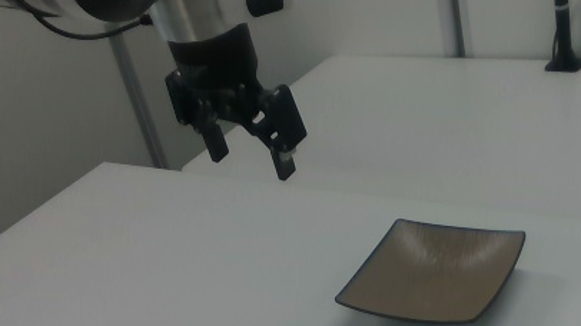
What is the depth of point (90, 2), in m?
0.652
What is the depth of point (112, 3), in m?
0.659
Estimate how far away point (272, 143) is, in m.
0.846
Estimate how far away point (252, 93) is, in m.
0.825
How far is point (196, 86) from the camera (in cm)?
80.8
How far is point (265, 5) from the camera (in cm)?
77.1
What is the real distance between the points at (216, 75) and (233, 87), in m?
0.029
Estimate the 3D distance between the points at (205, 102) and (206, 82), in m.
0.049
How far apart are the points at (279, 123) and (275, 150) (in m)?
0.039
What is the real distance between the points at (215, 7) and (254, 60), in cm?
7.7
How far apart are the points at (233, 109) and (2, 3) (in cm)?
21.9
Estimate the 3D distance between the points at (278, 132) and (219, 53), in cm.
9.2
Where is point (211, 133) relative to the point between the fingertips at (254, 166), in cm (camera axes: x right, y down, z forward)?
-4.4, -3.4, -0.3
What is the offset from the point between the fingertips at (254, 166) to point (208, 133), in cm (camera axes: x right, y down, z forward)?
-4.7, -3.4, -0.6
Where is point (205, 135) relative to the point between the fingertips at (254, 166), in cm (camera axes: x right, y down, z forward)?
-5.0, -3.2, -0.6
